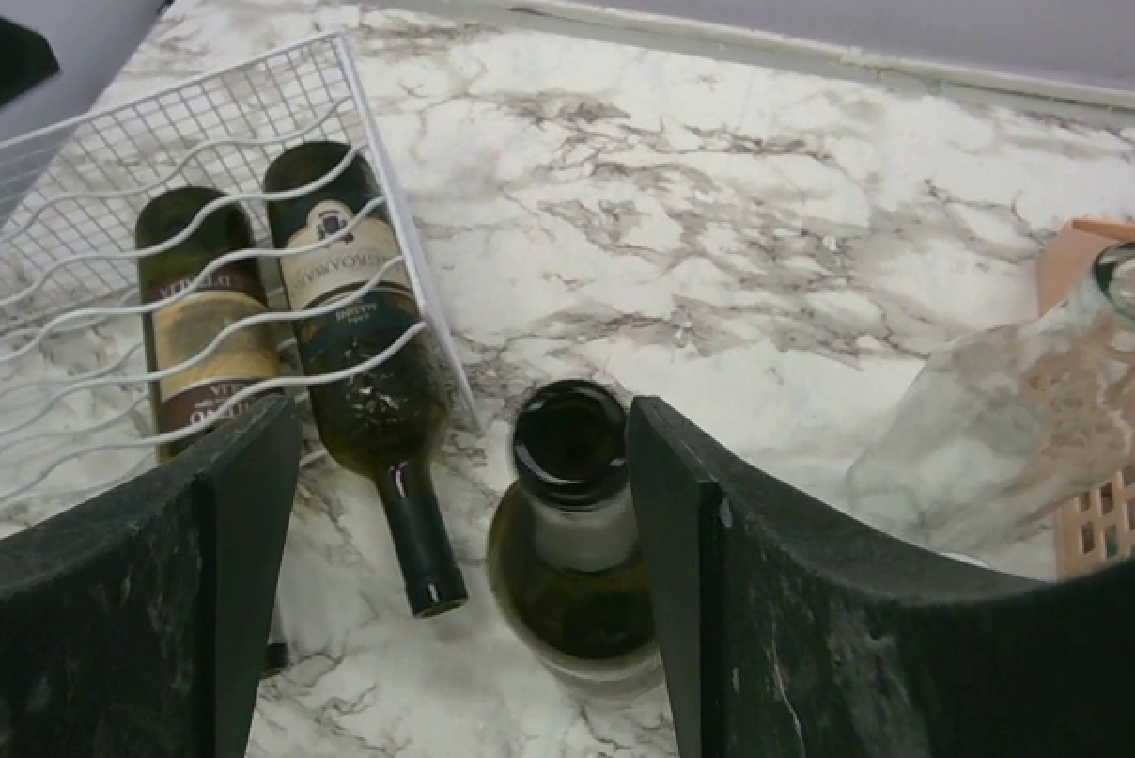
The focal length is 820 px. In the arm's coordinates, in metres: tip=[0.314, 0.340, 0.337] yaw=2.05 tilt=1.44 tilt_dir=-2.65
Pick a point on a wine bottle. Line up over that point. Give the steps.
Wine bottle: pixel (376, 409)
Where the gripper would land: (573, 683)
Error right in the image: about -0.091 m
Error up in the image: about 0.124 m
Image right, in the arm's axes = (cos(yaw), sin(yaw)) = (cos(2.05), sin(2.05)) = (-0.461, 0.887)
Image up, in the arm's axes = (-sin(yaw), cos(yaw)) = (-0.887, -0.461)
Move = error right * image right + error up * image up = -0.091 * (-0.461, 0.887) + 0.124 * (-0.887, -0.461) = (-0.068, -0.138) m
Target = tip + move = (0.314, 0.340) + (-0.068, -0.138) = (0.246, 0.202) m
Distance to move = sqrt((-0.068)^2 + (-0.138)^2) = 0.154 m
Already lined up (within 0.02 m)? 0.154 >= 0.02, so no
